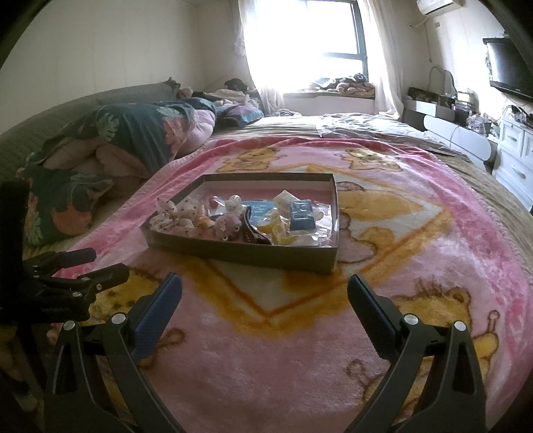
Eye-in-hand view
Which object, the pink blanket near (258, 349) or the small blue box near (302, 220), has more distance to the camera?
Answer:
It's the small blue box.
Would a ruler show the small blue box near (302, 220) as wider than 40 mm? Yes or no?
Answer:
No
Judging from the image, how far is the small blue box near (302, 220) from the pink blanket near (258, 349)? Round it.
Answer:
Estimated: 15 cm.
